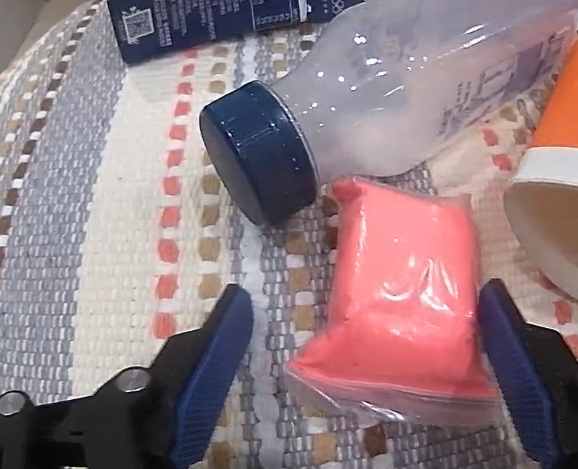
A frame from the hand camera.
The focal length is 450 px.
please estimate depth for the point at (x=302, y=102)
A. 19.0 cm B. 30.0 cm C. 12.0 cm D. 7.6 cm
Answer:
C. 12.0 cm
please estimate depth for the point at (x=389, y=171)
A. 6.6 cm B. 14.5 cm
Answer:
B. 14.5 cm
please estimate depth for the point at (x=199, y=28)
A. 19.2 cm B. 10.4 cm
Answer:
A. 19.2 cm
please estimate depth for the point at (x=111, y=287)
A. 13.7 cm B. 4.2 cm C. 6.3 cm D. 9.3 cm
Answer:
A. 13.7 cm
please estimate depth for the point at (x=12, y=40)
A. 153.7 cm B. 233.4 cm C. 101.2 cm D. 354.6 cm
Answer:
A. 153.7 cm
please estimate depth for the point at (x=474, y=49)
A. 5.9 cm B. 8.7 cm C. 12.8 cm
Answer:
C. 12.8 cm
